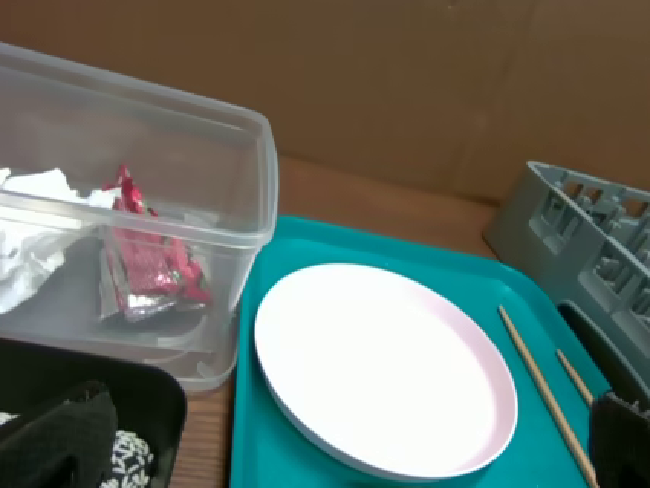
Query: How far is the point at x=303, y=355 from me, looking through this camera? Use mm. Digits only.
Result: 334
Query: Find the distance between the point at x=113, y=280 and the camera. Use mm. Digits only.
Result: 277
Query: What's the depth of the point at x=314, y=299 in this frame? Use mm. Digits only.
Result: 375
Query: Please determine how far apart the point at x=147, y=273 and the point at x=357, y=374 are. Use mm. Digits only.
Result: 152
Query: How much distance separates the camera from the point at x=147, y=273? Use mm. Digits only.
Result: 273
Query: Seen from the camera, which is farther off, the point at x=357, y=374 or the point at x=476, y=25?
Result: point at x=476, y=25
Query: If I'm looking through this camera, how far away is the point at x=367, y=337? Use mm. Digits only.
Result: 370
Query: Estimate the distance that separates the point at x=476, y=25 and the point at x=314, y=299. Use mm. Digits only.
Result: 390
